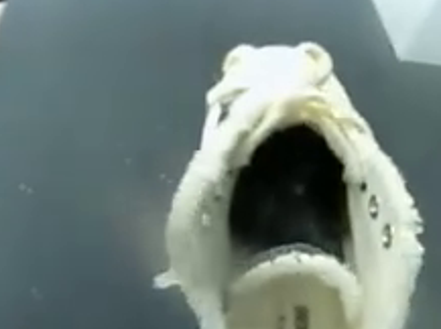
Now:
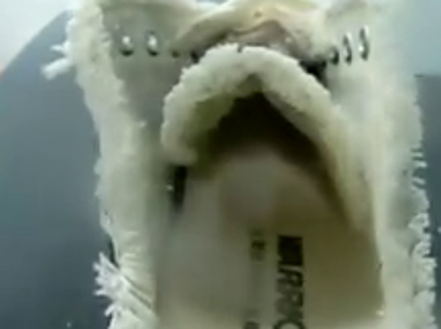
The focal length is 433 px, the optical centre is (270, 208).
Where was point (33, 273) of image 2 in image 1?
[108, 309]
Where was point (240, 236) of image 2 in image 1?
[276, 313]
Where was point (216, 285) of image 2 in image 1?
out of view
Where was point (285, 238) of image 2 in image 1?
[298, 308]
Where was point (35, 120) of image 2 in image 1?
[61, 104]
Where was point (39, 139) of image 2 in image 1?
[72, 135]
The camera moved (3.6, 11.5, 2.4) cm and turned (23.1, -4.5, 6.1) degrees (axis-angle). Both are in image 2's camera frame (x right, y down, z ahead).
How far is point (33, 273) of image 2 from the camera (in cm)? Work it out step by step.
Match in image 1: (108, 309)
Lens distortion: too large to triangulate
Depth ≈ 15.5 cm
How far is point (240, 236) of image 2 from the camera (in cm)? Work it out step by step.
Match in image 1: (276, 313)
Lens distortion: small
Corrected for the turn = (276, 313) rotated by (-23.1, 4.5, -6.1) degrees = (340, 528)
Parallax in y = 528 - 236 = 292 px
Pixels from centre = 528 - 208 = 320 px
Depth = (focal length × move down - pixels from centre × move ahead) / parallax = (433 × 11.5 - 320 × 2.4) / 292 = (4979.5 - 768) / 292 = 4211.5 / 292 = 14.4 cm
